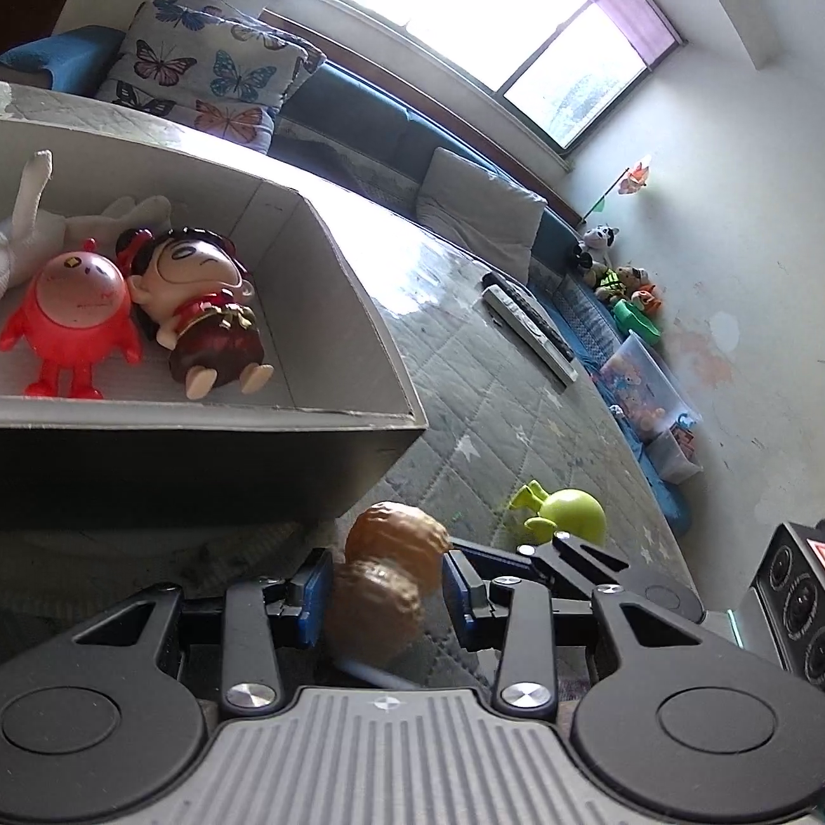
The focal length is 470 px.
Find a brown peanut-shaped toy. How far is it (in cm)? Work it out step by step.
Pixel: (389, 572)
Endpoints: (354, 666), (413, 507)
Apparent size = √((413 − 354)² + (666 − 507)²) = 170 px
Real size ≈ 6.5 cm
Depth = focal length × real size ÷ apparent size = 470 × 6.5 ÷ 170 = 18.0 cm
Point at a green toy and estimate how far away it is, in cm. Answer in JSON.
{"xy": [570, 514], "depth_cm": 28.0}
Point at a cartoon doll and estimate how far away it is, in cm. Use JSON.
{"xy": [201, 297], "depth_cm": 18.7}
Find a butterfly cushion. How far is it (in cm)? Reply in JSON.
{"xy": [207, 64], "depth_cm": 99.4}
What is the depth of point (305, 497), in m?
0.185
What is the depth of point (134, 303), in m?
0.193
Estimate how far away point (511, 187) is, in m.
1.735
